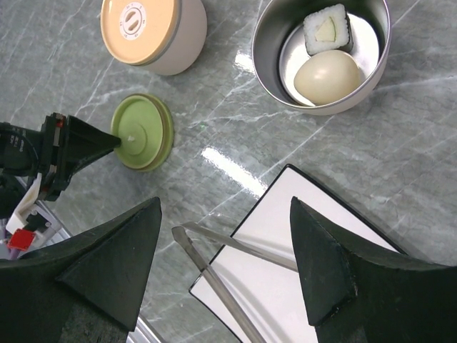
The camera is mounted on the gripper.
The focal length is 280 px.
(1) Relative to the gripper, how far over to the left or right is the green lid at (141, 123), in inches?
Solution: 5.0 inches left
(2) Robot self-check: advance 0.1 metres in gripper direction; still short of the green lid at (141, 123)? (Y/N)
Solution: Y
